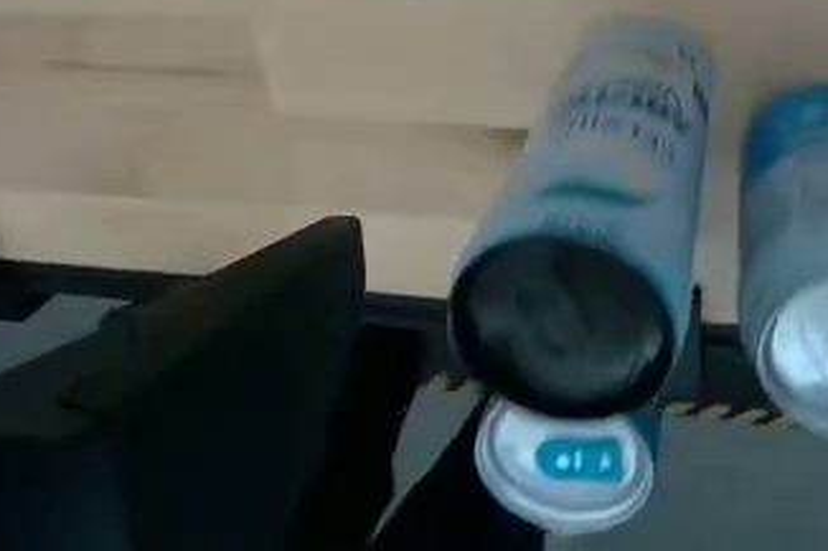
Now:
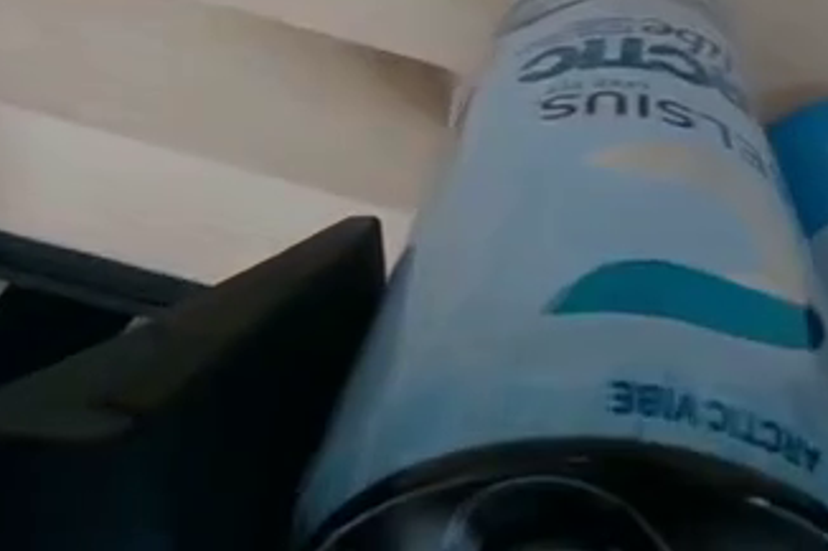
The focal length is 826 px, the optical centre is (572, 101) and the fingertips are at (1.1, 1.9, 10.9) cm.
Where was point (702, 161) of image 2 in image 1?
[614, 152]
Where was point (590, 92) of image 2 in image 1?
[572, 118]
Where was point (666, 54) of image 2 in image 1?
[620, 93]
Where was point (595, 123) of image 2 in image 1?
[570, 133]
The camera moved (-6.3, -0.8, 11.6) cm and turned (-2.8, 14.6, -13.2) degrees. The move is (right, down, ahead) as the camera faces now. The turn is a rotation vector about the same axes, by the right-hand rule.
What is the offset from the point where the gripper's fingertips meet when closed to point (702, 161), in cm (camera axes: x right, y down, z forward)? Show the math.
In image 1: (614, 152)
Lens distortion: small
With the camera's turn undone = (614, 152) rotated by (2.8, -14.6, 13.2) degrees = (395, 96)
Shift in x = 395 - 702 = -307 px
Pixels from centre = 395 - 572 = -177 px
Depth = (focal length · move right - pixels from centre · move ahead) / shift = (826 · (-6.3) - (-177) · 11.6) / (-307) = (-5203.8 - (-2053.2)) / (-307) = -3150.6 / (-307) = 10.3 cm
Right of the camera = (x - centre x) · depth / focal length = (702 - 572) · 10.3 / 826 = 1.6 cm
Down from the camera = (y - centre y) · depth / focal length = (161 - 101) · 10.3 / 826 = 0.7 cm
Offset = (right, down, depth) - fingertips = (1.6, 0.7, 10.3) - (1.1, 1.9, 10.9) = (0.5, -1.2, -0.6) cm
Between the fingers? maybe
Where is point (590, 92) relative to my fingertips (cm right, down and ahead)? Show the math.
In image 1: (572, 118)
Lens distortion: small
With the camera's turn undone = (572, 118) rotated by (2.8, -14.6, 13.2) degrees = (359, 52)
Shift in x = 359 - 590 = -231 px
Pixels from centre = 359 - 572 = -213 px
Depth = (focal length · move right - pixels from centre · move ahead) / shift = (826 · (-6.3) - (-213) · 11.6) / (-231) = (-5203.8 - (-2470.8)) / (-231) = -2733 / (-231) = 11.8 cm
Right of the camera = (x - centre x) · depth / focal length = (590 - 572) · 11.8 / 826 = 0.3 cm
Down from the camera = (y - centre y) · depth / focal length = (92 - 101) · 11.8 / 826 = -0.1 cm
Offset = (right, down, depth) - fingertips = (0.3, -0.1, 11.8) - (1.1, 1.9, 10.9) = (-0.8, -2.0, 0.9) cm
Between the fingers? no
